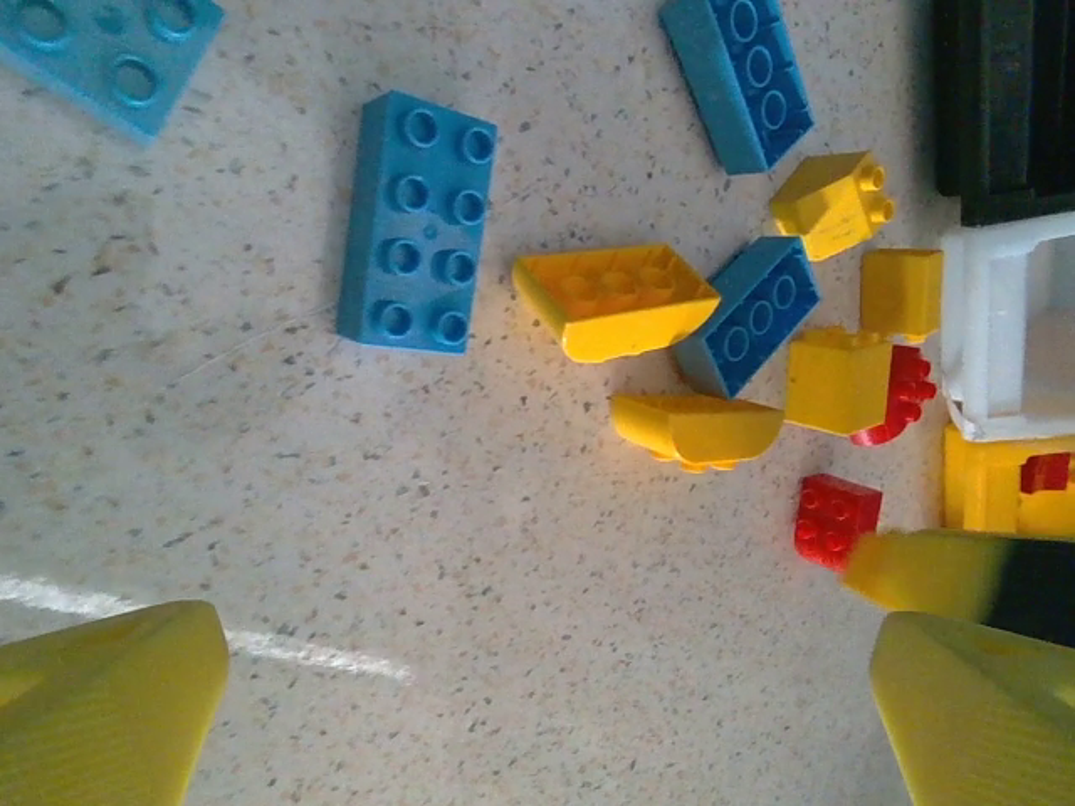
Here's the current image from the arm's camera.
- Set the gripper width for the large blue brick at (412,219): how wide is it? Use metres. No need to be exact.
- 0.04 m.
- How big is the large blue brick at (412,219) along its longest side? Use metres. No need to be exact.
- 0.06 m.
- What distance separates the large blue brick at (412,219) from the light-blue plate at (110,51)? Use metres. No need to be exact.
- 0.07 m.
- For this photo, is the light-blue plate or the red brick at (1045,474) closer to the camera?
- The light-blue plate.
